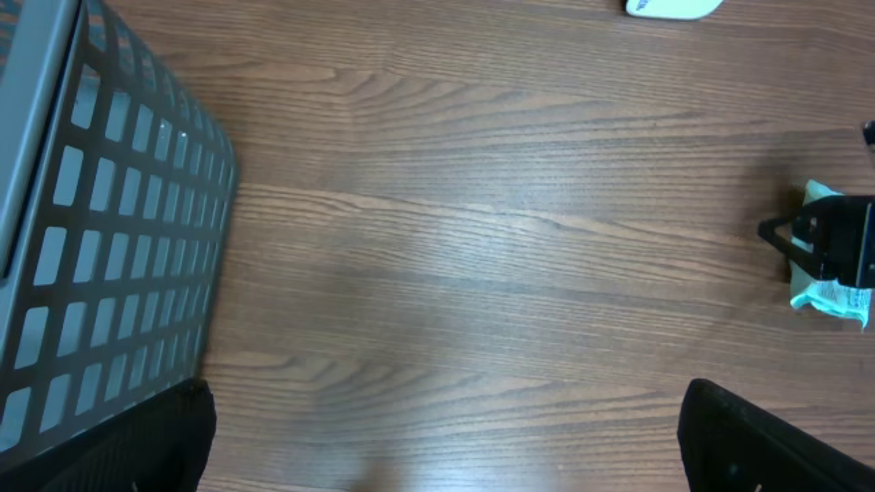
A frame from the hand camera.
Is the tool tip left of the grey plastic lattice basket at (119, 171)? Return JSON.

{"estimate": false}

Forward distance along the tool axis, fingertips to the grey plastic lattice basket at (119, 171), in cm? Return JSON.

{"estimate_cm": 15.3}

